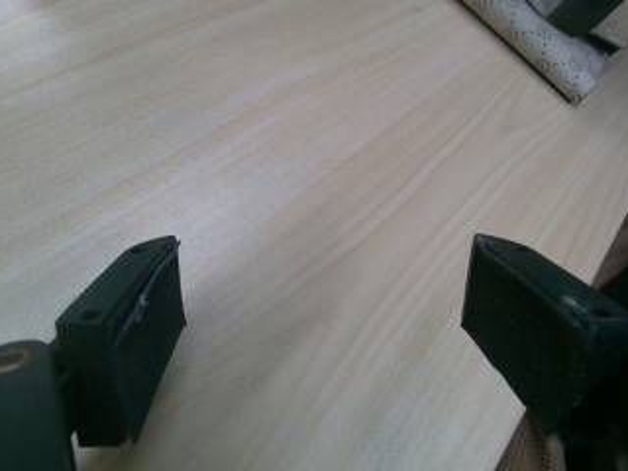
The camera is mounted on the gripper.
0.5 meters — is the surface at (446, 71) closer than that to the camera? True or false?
True.
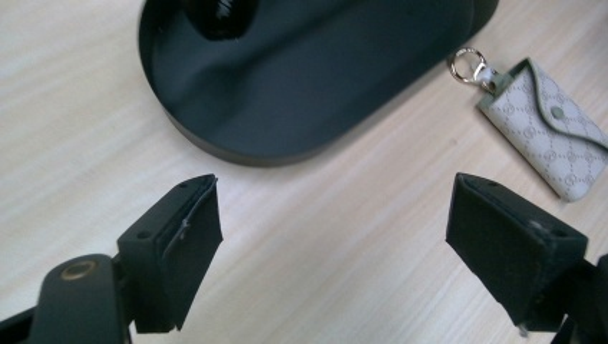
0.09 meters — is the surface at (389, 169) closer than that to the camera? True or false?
False.
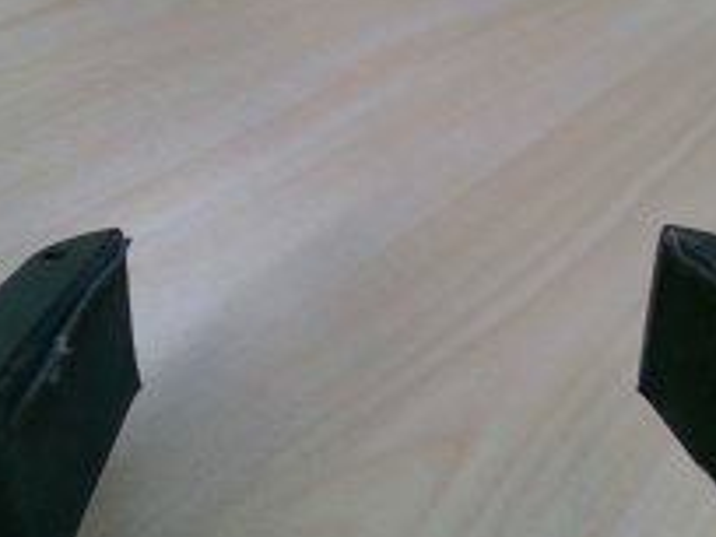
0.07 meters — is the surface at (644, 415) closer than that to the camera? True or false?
False.
